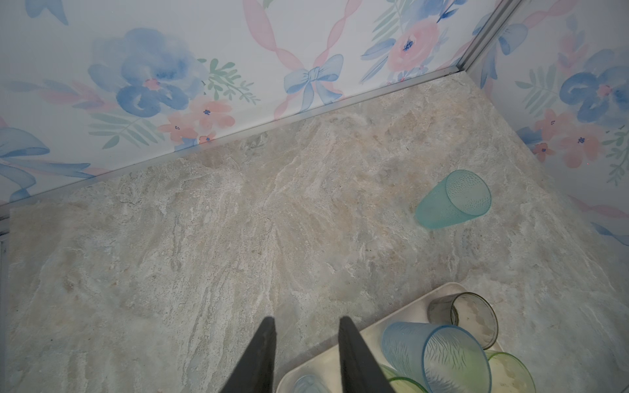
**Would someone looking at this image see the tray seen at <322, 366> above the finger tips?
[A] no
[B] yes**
A

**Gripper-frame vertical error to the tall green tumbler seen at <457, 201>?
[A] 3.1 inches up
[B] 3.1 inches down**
B

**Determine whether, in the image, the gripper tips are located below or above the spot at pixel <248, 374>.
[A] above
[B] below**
A

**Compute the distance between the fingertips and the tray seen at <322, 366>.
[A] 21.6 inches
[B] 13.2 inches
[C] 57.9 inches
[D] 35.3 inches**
B

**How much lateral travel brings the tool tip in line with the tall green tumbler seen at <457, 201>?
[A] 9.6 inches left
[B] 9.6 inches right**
B

